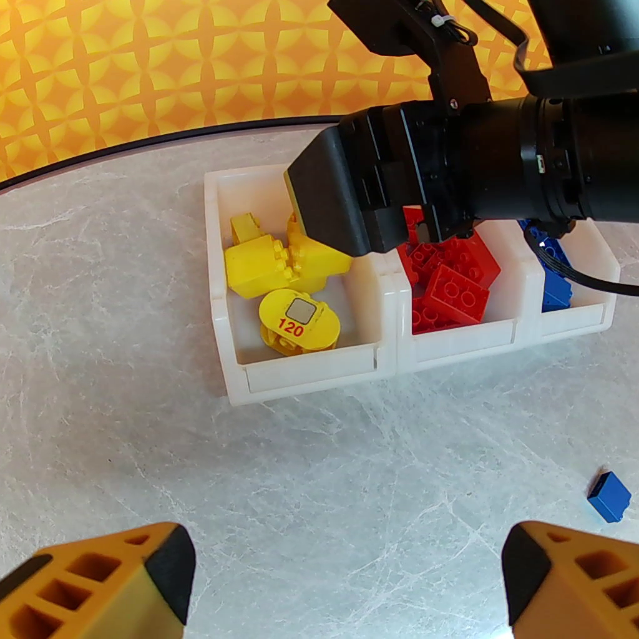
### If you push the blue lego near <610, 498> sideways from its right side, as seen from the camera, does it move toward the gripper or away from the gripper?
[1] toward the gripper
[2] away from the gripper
1

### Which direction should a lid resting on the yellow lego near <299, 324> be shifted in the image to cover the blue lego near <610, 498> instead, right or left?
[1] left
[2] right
2

